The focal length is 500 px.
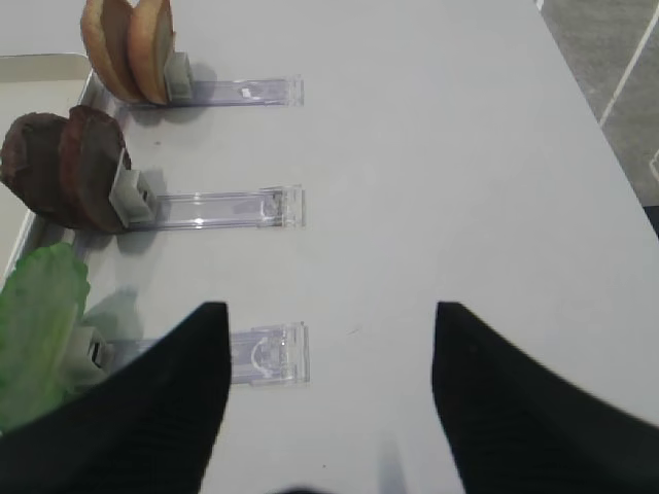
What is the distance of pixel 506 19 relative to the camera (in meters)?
0.569

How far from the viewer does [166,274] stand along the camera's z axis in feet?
1.219

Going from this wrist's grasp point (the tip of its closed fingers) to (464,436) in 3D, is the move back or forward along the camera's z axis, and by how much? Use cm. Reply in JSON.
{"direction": "back", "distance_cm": 2.1}

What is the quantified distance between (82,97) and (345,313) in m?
0.315

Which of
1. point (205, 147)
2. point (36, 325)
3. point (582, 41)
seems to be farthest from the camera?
point (582, 41)

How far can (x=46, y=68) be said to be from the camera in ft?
1.642

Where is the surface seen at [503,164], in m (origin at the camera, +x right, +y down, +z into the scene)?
(0.147, -0.058, 0.434)

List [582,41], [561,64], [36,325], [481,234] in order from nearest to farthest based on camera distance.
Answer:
[36,325] → [481,234] → [561,64] → [582,41]

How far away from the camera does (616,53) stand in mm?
1623

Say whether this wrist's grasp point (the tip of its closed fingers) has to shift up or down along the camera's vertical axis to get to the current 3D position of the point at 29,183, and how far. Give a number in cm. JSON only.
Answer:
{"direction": "up", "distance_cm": 5.6}

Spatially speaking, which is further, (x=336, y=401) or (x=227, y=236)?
(x=227, y=236)

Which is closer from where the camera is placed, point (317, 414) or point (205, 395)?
point (205, 395)

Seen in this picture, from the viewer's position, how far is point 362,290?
0.362m

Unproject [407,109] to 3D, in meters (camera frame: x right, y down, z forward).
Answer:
(0.071, -0.116, 0.478)

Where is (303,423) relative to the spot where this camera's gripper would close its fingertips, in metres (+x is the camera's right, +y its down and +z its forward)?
(-0.017, 0.092, 0.184)

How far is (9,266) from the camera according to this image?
1.223 feet

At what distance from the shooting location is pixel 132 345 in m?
0.338

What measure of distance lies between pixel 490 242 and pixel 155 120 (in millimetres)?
320

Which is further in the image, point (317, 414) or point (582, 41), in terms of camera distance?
point (582, 41)

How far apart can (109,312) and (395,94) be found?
32.1cm

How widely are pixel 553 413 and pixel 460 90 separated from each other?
1.515 feet

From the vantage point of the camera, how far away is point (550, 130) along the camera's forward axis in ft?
1.501

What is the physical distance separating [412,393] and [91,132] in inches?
10.72

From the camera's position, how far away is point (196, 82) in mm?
504

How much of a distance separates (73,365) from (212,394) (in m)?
0.223

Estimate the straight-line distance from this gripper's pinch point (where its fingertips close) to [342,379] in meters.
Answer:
0.212

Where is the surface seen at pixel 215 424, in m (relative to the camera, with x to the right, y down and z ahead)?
(-0.026, 0.043, 0.112)
